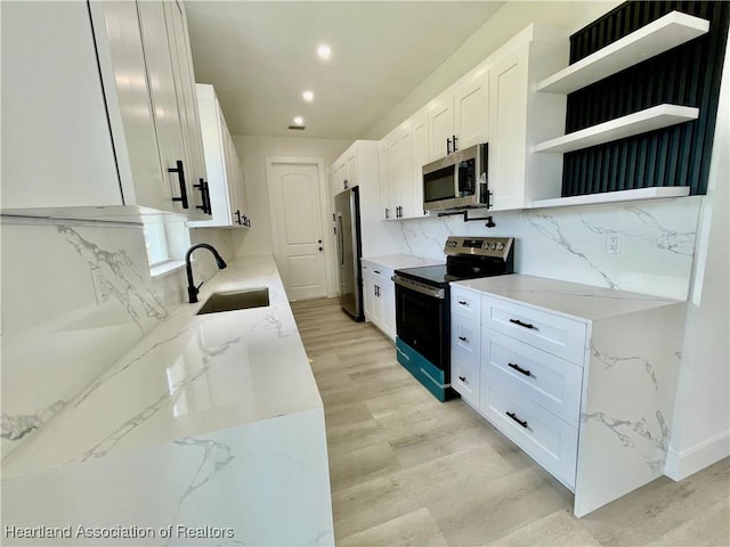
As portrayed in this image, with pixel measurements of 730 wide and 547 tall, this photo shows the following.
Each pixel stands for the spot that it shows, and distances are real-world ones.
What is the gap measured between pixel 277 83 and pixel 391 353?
3123mm

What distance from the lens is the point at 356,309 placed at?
4.11 meters

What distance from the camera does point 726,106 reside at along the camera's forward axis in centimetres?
125

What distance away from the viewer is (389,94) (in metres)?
3.63

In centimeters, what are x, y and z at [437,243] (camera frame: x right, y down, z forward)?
(80, -33, 330)

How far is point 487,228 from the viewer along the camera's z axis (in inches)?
101

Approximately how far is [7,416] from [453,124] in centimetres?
274

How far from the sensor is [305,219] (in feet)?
17.5

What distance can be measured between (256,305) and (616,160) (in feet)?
7.97

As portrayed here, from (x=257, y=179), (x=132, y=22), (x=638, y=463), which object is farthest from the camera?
(x=257, y=179)

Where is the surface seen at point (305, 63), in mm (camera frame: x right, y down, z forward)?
(-571, -2006, 2848)

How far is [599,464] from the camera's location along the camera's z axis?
53.7 inches

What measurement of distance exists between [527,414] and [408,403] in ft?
2.86

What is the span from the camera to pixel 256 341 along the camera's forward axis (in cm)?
115

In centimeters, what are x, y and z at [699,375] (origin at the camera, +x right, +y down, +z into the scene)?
(168, 51, 150)

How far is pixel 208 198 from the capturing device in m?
1.59

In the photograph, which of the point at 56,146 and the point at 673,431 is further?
the point at 673,431

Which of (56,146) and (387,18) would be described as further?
(387,18)

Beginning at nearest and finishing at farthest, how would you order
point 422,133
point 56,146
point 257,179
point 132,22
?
point 56,146 → point 132,22 → point 422,133 → point 257,179

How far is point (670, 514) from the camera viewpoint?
1358 mm

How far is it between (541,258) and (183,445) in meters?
2.23

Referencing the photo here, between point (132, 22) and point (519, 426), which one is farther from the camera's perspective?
point (519, 426)

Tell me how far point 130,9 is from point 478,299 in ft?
6.34
